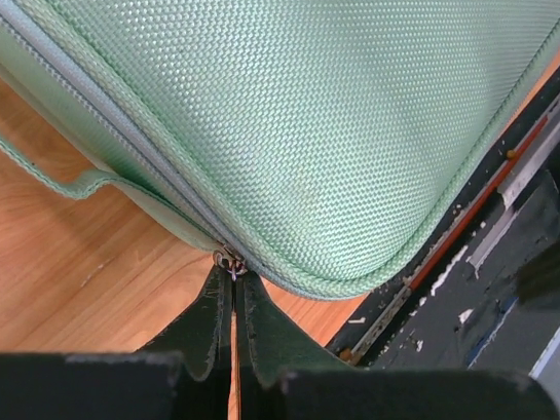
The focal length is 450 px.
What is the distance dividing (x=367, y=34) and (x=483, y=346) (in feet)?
0.837

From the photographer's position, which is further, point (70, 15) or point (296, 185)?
point (296, 185)

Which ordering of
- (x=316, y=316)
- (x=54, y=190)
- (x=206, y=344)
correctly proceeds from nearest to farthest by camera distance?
(x=206, y=344), (x=54, y=190), (x=316, y=316)

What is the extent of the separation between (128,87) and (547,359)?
0.369 meters

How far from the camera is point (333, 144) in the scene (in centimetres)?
12.5

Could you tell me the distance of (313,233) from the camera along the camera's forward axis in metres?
0.124

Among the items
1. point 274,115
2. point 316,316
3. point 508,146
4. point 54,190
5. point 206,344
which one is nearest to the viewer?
point 206,344

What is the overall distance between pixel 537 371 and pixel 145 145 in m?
0.352

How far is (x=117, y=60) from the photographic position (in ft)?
0.313

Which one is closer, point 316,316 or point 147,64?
point 147,64

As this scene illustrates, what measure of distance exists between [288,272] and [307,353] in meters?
0.043

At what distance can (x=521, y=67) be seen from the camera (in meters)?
0.167

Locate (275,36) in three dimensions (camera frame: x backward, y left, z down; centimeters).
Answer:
(-11.4, 0.1, -4.4)

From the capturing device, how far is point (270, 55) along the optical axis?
114 millimetres

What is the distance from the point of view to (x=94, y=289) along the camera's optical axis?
0.185m

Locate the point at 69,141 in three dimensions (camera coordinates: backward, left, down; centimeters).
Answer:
(-17.5, 8.6, -2.8)

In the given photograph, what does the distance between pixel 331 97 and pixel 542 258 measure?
90mm

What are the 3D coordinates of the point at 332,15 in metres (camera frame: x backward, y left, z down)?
(-0.122, -0.014, -0.052)

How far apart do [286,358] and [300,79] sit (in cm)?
7.4

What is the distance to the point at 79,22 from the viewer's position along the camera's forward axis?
0.091 metres

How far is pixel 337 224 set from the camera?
0.128m

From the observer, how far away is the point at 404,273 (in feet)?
0.987
